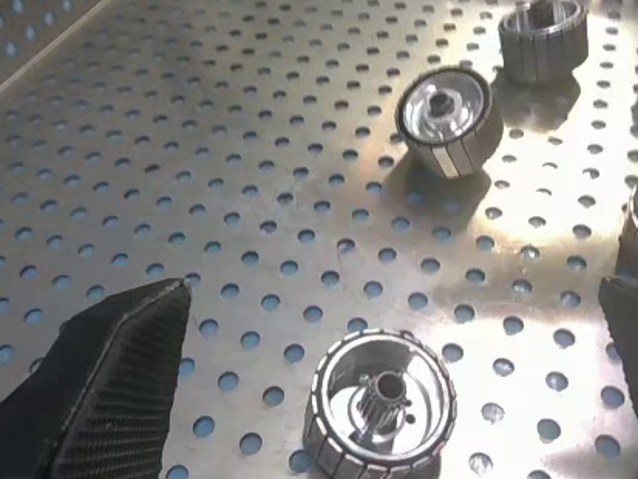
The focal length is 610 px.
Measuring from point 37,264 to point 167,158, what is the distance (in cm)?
6.7

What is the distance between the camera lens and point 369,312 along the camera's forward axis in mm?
194

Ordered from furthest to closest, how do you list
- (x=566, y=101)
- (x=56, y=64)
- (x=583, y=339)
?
1. (x=56, y=64)
2. (x=566, y=101)
3. (x=583, y=339)

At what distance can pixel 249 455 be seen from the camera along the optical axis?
165mm

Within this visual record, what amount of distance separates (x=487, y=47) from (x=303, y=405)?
200 millimetres

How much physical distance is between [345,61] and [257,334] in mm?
156

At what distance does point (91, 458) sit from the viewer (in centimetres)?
6.7

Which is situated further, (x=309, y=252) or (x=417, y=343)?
(x=309, y=252)

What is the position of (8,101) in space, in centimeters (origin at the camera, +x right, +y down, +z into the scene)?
(-15.1, -6.7, 29.7)

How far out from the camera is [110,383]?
0.072 m

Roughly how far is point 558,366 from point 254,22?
0.238 m

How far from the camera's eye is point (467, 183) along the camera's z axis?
0.751 feet

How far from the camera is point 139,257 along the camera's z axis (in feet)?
0.717

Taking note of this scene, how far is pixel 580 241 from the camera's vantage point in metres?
0.205

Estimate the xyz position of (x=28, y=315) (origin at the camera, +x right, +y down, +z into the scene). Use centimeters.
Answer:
(-9.9, 2.6, 20.7)

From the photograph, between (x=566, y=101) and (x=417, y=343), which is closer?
(x=417, y=343)

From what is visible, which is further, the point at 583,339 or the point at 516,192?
the point at 516,192

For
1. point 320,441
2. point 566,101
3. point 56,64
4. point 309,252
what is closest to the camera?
point 320,441

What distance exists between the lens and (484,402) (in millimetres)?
170

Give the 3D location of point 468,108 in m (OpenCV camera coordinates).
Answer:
(0.054, -0.047, 0.215)

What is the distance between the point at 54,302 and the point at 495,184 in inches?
6.44

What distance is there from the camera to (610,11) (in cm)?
29.6
